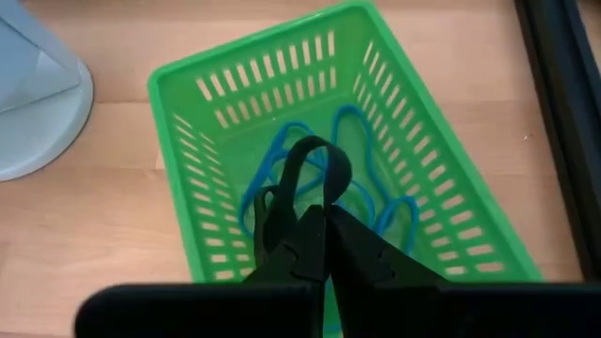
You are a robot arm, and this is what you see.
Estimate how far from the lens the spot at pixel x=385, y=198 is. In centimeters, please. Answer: about 16.7 centimeters
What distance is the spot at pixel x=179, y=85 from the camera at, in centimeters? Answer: about 14.8 centimeters
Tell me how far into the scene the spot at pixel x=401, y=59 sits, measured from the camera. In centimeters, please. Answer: about 13.5 centimeters
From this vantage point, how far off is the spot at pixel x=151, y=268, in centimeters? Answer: about 16.9 centimeters
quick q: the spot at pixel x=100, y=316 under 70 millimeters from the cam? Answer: yes
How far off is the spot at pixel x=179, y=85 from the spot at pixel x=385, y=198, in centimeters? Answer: about 12.1 centimeters
